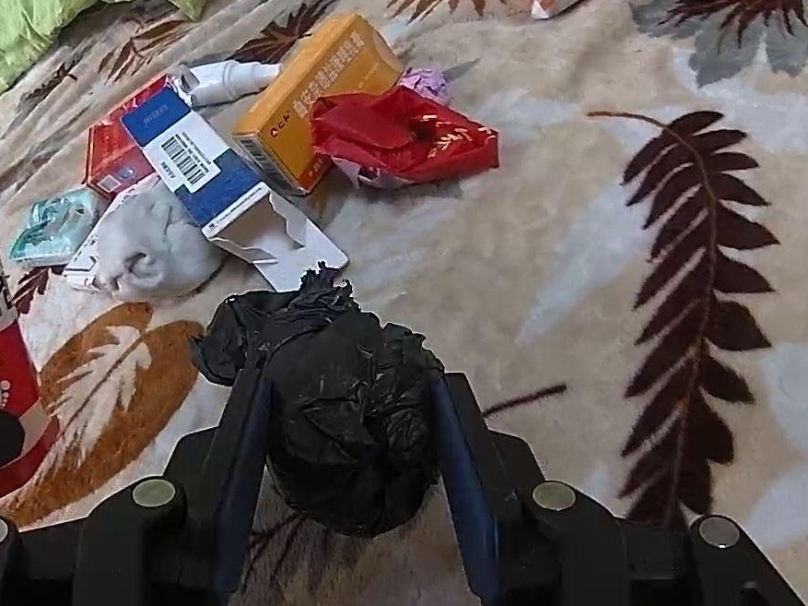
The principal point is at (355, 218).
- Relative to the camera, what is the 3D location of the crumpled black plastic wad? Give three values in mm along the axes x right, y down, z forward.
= [0, 36, 112]
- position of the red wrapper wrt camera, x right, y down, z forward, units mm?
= [30, -44, 254]
